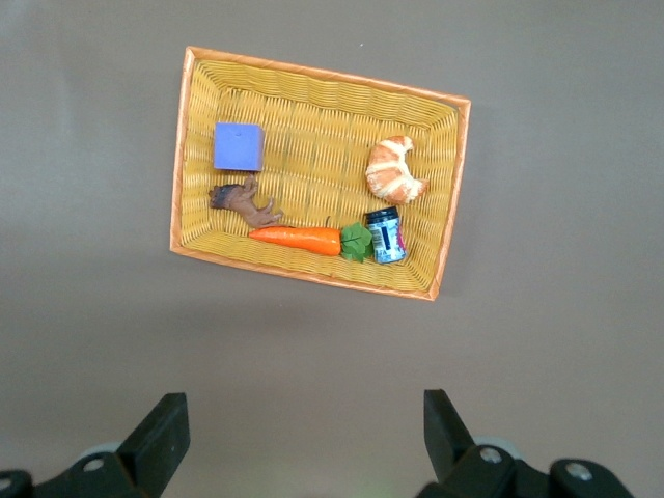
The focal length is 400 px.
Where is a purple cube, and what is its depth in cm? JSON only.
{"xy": [239, 142], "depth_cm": 55.1}
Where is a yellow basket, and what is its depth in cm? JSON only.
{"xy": [324, 118], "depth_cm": 60.1}
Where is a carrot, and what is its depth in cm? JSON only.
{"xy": [322, 241], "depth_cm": 59.9}
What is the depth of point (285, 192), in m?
0.62
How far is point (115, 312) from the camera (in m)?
0.64
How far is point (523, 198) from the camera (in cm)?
61.3
